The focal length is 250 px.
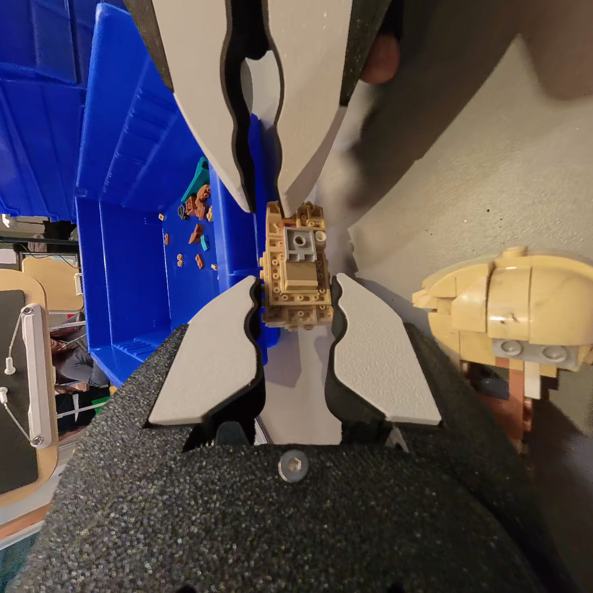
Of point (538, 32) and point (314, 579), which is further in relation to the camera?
point (538, 32)

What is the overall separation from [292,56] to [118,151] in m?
0.238

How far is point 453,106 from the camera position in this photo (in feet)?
0.353

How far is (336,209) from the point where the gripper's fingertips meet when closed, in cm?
5.3

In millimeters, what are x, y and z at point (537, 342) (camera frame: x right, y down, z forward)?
(57, 11, 59)

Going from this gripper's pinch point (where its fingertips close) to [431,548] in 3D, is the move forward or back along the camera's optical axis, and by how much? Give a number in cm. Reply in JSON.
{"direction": "back", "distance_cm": 10.4}

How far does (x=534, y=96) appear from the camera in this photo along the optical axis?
90 millimetres

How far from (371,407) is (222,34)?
0.417ft

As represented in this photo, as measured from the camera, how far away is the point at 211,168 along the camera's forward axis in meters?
0.162

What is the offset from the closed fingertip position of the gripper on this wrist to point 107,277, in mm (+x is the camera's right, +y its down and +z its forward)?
(-258, -16, 196)

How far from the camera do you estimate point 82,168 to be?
26.9 centimetres

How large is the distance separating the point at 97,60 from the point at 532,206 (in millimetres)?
249

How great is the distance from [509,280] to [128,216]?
0.436 meters

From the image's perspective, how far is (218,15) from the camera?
0.267 ft

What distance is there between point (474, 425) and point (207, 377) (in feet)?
0.232

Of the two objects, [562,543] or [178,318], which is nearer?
[562,543]

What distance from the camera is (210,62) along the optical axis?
9.0 centimetres

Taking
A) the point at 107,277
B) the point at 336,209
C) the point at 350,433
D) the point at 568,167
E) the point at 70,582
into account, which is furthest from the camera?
the point at 107,277

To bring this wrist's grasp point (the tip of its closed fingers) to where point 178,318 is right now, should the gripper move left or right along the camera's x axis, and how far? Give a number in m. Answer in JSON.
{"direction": "left", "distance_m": 0.169}

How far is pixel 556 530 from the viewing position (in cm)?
9.3

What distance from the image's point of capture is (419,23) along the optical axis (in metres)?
0.115

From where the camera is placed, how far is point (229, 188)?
0.127m

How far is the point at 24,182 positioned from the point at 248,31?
1.277 ft

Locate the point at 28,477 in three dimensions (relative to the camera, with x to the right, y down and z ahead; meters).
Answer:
(-0.382, 0.258, 0.355)

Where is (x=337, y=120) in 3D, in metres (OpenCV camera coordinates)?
(0.016, -0.067, 0.095)

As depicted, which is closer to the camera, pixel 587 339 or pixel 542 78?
pixel 587 339

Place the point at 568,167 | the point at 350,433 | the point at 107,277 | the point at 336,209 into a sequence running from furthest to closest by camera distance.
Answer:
the point at 107,277, the point at 336,209, the point at 568,167, the point at 350,433
